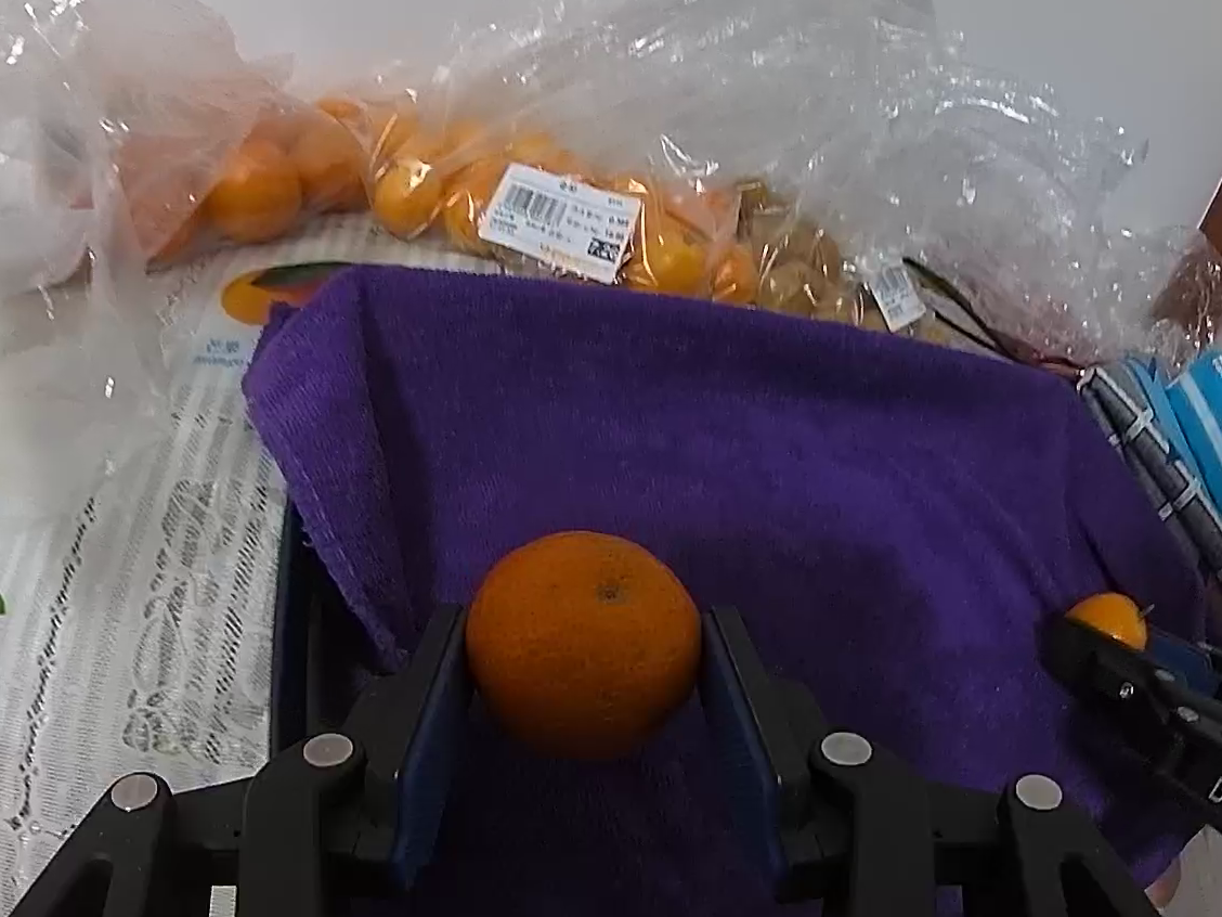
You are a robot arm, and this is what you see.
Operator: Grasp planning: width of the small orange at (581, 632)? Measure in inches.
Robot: Roughly 1.5 inches.
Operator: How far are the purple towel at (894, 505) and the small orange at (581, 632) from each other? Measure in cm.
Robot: Somewhere around 15.9 centimeters.
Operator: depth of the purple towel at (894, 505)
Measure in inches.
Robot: 8.5 inches, roughly.
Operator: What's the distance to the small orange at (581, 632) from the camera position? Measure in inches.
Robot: Its depth is about 4.0 inches.
